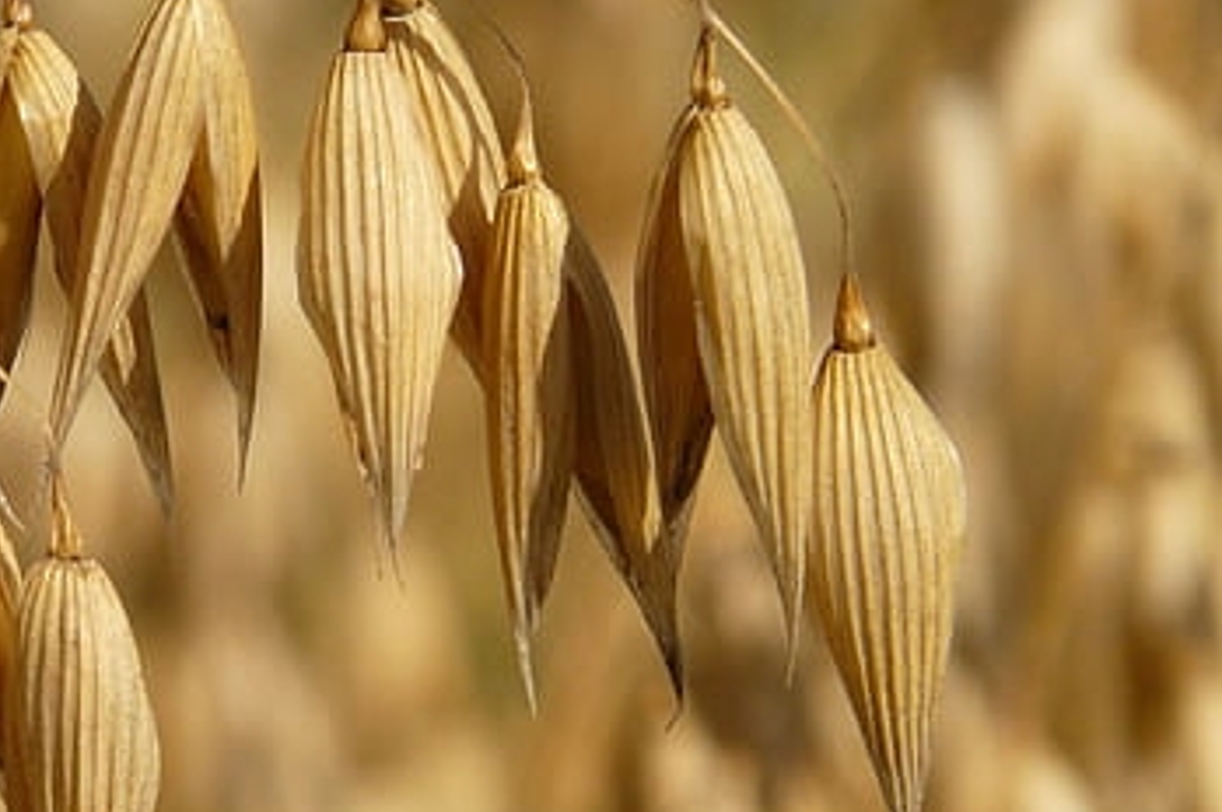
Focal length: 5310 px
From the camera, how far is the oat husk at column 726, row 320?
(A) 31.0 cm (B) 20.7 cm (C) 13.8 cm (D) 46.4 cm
(B)

